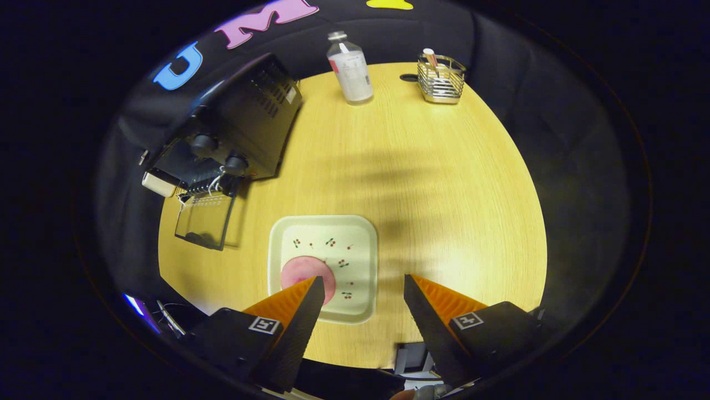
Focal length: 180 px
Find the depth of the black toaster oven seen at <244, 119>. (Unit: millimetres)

Its depth is about 182 millimetres.

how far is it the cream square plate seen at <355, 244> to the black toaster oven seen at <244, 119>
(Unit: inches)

About 9.7 inches.

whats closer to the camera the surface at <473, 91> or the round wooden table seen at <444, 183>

That would be the round wooden table seen at <444, 183>.

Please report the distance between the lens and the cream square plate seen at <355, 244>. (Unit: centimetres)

22.6 centimetres from the camera.

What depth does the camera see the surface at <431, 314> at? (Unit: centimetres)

The camera is 8.1 centimetres from the surface at <431, 314>.

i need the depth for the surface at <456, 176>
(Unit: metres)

0.229 metres from the camera.

